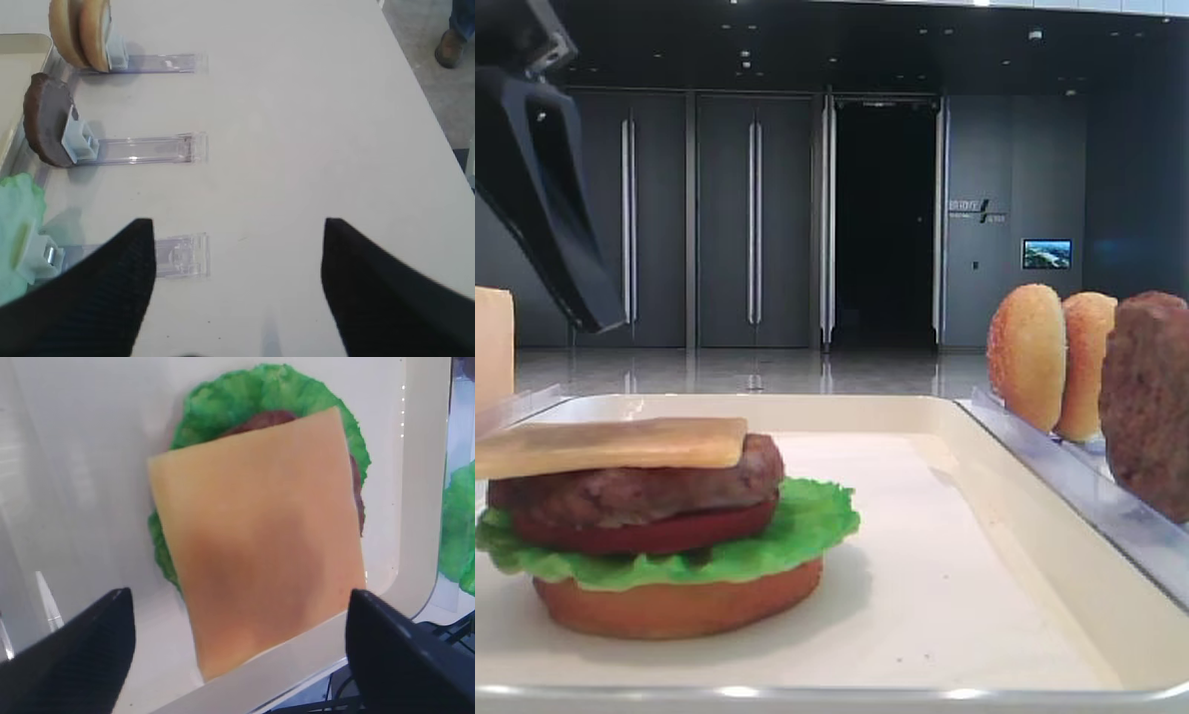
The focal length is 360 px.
| the cheese @ (256,544) camera distance | 138 millimeters |
| the spot at (17,526) → the spot at (70,665) length | 82 millimeters |
| the cheese @ (256,544) → the spot at (224,684) length | 110 millimeters |
| distance the spot at (388,619) to the spot at (105,503) | 117 millimeters |
| Euclidean distance the spot at (87,601) to the spot at (457,658) | 139 millimeters |
| the spot at (17,526) range from camera | 138 millimeters |
| the spot at (388,619) distance to camera | 94 millimeters |
